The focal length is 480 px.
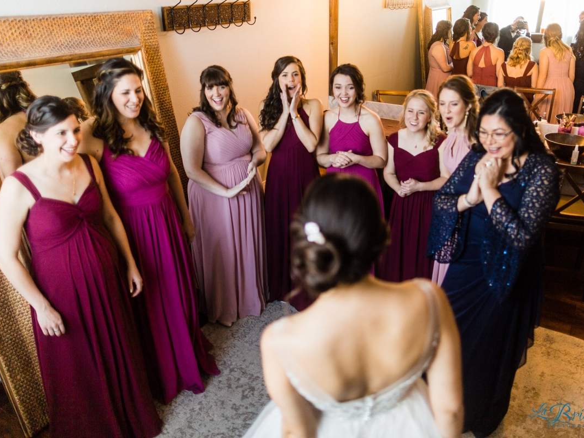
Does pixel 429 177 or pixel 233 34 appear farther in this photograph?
pixel 233 34

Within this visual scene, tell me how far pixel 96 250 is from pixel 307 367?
1.25 metres

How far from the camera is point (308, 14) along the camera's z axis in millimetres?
4193

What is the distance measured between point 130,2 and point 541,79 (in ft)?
14.7

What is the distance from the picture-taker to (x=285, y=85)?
286 centimetres

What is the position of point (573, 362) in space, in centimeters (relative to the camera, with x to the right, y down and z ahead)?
(157, 80, 268)

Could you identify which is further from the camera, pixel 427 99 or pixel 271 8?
pixel 271 8

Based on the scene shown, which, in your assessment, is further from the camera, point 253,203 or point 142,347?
point 253,203

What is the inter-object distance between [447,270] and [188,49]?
208 centimetres

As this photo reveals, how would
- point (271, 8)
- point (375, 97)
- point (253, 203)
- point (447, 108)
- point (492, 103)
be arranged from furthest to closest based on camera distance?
point (375, 97), point (271, 8), point (253, 203), point (447, 108), point (492, 103)

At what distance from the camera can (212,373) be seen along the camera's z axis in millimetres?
2615

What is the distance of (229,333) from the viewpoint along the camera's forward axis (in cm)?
296

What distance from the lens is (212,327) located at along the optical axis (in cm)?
304

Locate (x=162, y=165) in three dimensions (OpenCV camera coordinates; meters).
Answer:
(-0.61, -0.25, 2.23)

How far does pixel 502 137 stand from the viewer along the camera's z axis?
1705 millimetres

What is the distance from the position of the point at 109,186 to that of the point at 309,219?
4.83 ft

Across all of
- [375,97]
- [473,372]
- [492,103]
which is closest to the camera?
[492,103]

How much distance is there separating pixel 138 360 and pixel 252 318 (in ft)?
3.29

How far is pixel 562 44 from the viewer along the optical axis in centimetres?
515

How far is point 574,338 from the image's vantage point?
2866mm

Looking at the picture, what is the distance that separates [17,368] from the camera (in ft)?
7.07

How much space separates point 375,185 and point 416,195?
10.4 inches

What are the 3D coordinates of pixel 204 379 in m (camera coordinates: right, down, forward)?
(-0.48, 0.87, 2.60)
